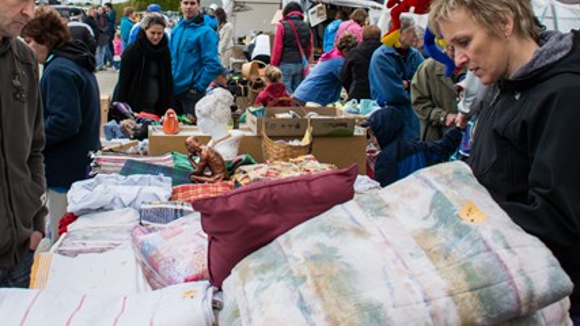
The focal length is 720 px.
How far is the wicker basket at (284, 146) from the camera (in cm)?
425.8
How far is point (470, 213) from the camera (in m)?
1.779
